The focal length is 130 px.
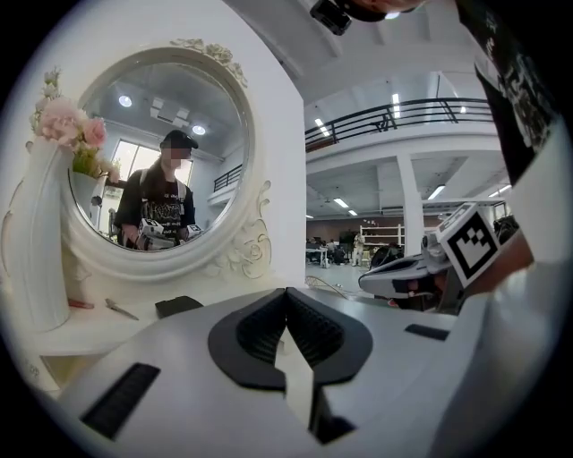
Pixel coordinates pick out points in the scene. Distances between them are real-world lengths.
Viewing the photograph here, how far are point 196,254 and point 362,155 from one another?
9.297ft

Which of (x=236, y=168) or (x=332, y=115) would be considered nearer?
(x=236, y=168)

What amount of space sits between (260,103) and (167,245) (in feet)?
1.889

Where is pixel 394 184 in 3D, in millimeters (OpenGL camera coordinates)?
(2963, 1124, -3002)

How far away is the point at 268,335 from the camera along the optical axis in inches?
3.06

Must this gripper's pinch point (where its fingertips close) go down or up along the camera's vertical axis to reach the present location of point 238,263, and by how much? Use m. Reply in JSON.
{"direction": "down", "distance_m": 0.046}

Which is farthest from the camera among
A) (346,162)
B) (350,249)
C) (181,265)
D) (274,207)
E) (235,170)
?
(350,249)

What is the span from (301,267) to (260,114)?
26.07 inches

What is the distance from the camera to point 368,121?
2310 mm

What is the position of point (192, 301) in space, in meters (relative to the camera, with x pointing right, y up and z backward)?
(-0.162, -0.132, -0.191)

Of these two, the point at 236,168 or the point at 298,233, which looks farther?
the point at 298,233

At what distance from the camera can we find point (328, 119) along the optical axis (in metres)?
3.012

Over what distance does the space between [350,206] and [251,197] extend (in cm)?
514.9

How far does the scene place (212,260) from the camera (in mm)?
286

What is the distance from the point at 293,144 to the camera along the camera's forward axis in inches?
24.90

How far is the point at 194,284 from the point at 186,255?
0.244ft

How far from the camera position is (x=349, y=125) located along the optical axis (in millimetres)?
2563

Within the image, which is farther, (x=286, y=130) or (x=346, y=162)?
(x=346, y=162)

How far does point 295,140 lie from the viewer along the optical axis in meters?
0.660

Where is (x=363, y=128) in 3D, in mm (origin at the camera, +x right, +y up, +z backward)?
(1780, 2217, -2407)

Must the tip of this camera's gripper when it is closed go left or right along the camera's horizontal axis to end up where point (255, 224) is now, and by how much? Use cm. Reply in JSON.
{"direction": "left", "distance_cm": 9.4}

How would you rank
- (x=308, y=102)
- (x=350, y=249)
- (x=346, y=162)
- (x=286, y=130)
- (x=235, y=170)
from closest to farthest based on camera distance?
(x=235, y=170) → (x=286, y=130) → (x=346, y=162) → (x=308, y=102) → (x=350, y=249)

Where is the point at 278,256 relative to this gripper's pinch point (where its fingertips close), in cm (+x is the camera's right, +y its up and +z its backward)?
(-3.1, -5.8, -37.5)

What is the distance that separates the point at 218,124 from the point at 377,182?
3956 mm

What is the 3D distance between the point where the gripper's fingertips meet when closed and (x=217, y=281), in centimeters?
26.3

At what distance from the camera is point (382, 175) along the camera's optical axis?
2655mm

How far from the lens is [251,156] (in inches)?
14.79
